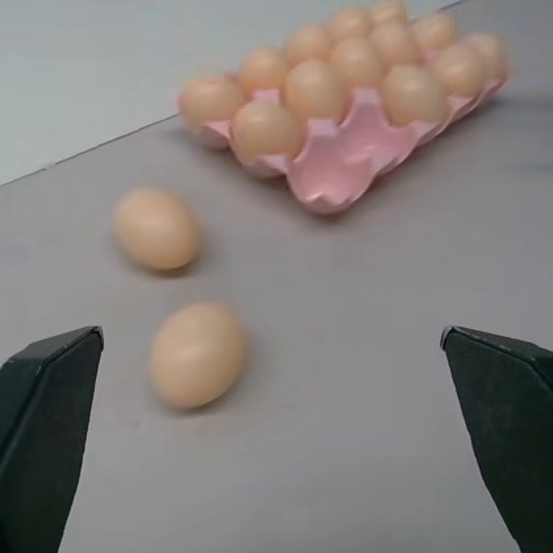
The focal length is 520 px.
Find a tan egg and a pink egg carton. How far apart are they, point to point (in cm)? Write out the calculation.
Tan egg: pixel (412, 92), depth ≈ 31.4 cm
Pink egg carton: pixel (339, 161), depth ≈ 30.9 cm
Difference in the image plane ≈ 6.4 cm
Depth difference = 31.4 − 30.9 = 0.5 cm
Straight-line distance = √(difference in the image plane² + depth difference²) = √(6.4² + 0.5²) = 6.4 cm
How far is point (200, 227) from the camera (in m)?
0.299
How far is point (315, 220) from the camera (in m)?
0.305
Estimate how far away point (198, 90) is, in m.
0.313
